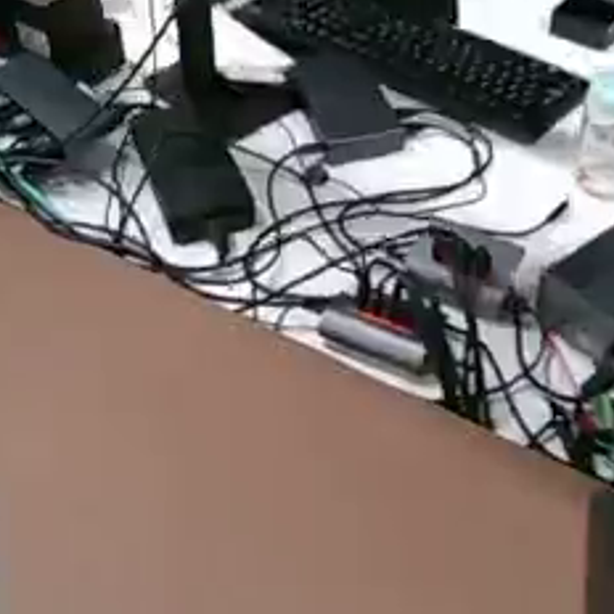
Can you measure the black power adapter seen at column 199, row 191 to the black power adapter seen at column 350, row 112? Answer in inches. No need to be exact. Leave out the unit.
8
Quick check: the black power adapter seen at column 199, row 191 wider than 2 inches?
Yes
